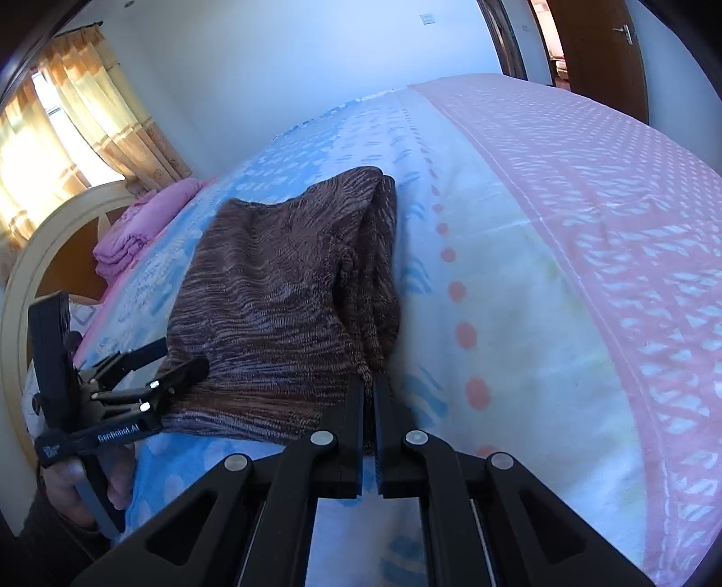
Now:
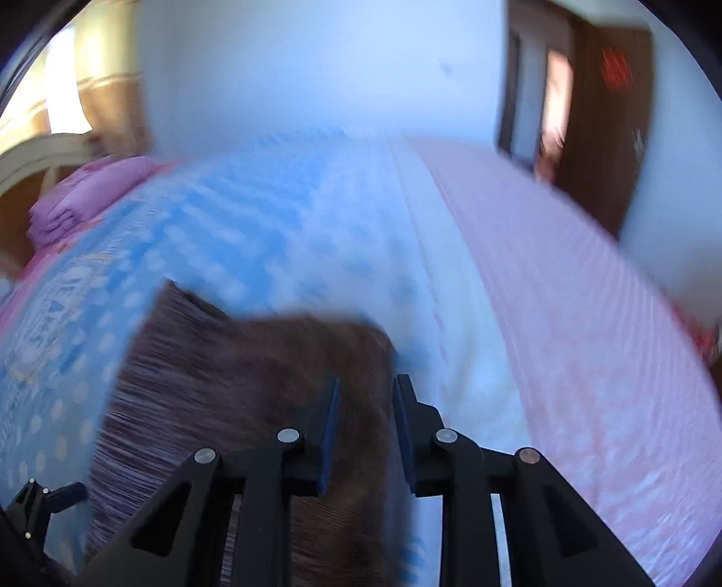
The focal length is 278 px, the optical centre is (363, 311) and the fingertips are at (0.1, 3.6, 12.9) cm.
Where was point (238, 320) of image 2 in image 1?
[287, 205]
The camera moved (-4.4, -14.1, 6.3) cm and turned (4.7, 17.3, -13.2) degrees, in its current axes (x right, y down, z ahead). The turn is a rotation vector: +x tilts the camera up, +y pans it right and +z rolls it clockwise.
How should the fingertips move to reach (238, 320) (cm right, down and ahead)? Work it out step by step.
Same point in image 1: (287, 205)
Lens distortion: too large to triangulate
Estimated depth ≈ 22.4 cm
Right of the camera ≈ -10.9 cm
Down from the camera ≈ 0.8 cm
Offset = (right, down, depth) - fingertips = (-10.9, 0.8, 22.4) - (0.1, 3.6, 12.9) = (-11.0, -2.8, 9.5) cm
Between the fingers? no
